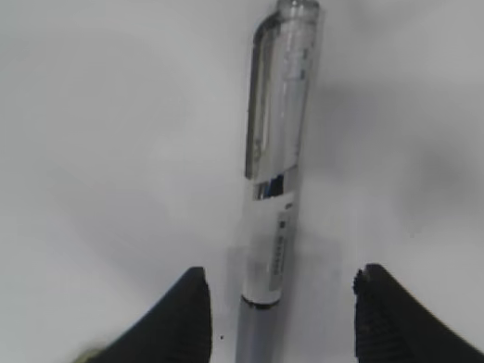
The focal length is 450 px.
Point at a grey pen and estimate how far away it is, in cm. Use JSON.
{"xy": [285, 48], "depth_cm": 11.8}
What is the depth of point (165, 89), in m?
0.127
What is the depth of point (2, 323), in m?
0.150
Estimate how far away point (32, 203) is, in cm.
13.8
